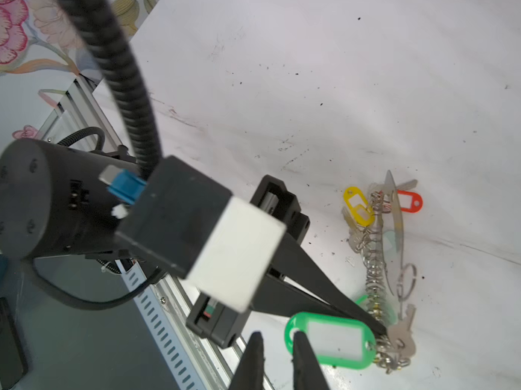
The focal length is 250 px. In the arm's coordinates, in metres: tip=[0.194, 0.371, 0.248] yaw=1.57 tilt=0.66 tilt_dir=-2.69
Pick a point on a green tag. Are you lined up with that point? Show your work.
Green tag: at (341, 339)
Going straight down, the gripper lands at: (301, 311)
Error right in the picture ≈ 0.022 m
Error up in the picture ≈ -0.013 m
Picture right, in the arm's axes = (cos(yaw), sin(yaw)) = (cos(1.57), sin(1.57)) = (0.001, 1.000)
Picture up, in the arm's axes = (-sin(yaw), cos(yaw)) = (-1.000, 0.001)
Move = error right × picture right + error up × picture up = 0.022 × (0.001, 1.000) + (-0.013) × (-1.000, 0.001) = (0.013, 0.022) m
New position = tip + move = (0.194, 0.371) + (0.013, 0.022) = (0.207, 0.393) m
Distance to move = √(0.013² + 0.022²) = 0.026 m
Lined up (within 0.02 m)? 0.026 ≥ 0.02, so no
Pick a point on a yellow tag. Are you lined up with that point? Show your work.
Yellow tag: at (361, 211)
Going straight down, the gripper lands at: (301, 311)
Error right in the picture ≈ 0.036 m
Error up in the picture ≈ 0.067 m
Picture right, in the arm's axes = (cos(yaw), sin(yaw)) = (cos(1.57), sin(1.57)) = (0.001, 1.000)
Picture up, in the arm's axes = (-sin(yaw), cos(yaw)) = (-1.000, 0.001)
Move = error right × picture right + error up × picture up = 0.036 × (0.001, 1.000) + 0.067 × (-1.000, 0.001) = (-0.067, 0.036) m
New position = tip + move = (0.194, 0.371) + (-0.067, 0.036) = (0.127, 0.407) m
Distance to move = √((-0.067)² + 0.036²) = 0.076 m
Lined up (within 0.02 m)? 0.076 ≥ 0.02, so no
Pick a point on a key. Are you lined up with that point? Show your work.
Key: at (399, 331)
Going straight down, the gripper lands at: (301, 311)
Error right in the picture ≈ 0.052 m
Error up in the picture ≈ -0.013 m
Picture right, in the arm's axes = (cos(yaw), sin(yaw)) = (cos(1.57), sin(1.57)) = (0.001, 1.000)
Picture up, in the arm's axes = (-sin(yaw), cos(yaw)) = (-1.000, 0.001)
Move = error right × picture right + error up × picture up = 0.052 × (0.001, 1.000) + (-0.013) × (-1.000, 0.001) = (0.013, 0.052) m
New position = tip + move = (0.194, 0.371) + (0.013, 0.052) = (0.207, 0.423) m
Distance to move = √(0.013² + 0.052²) = 0.054 m
Lined up (within 0.02 m)? 0.054 ≥ 0.02, so no
